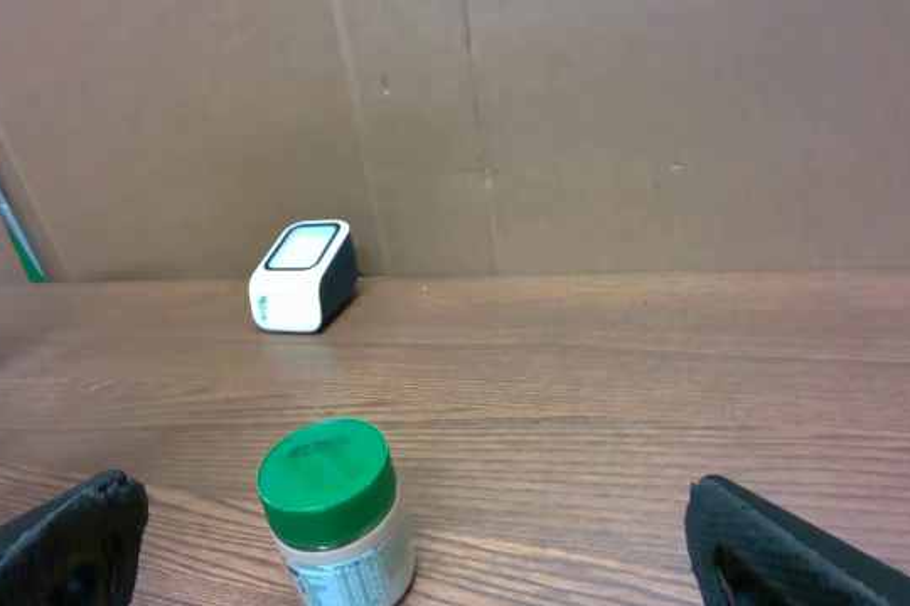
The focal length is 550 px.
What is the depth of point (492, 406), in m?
0.422
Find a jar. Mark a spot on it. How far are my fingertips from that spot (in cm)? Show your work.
Where the fingertips would meet: pixel (425, 501), depth: about 9.5 cm
Jar: pixel (327, 480), depth: about 25.5 cm
Ahead = object depth - fingertip depth = 25.5 - 9.5 = 16.0 cm
Right of the fingertips: about -4.6 cm
Down from the fingertips: about 4.9 cm
Total distance = sqrt(ahead^2 + right^2 + down^2) = sqrt(16.0^2 + (-4.6)^2 + 4.9^2) = 17.4 cm
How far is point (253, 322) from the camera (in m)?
0.636
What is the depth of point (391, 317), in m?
0.592
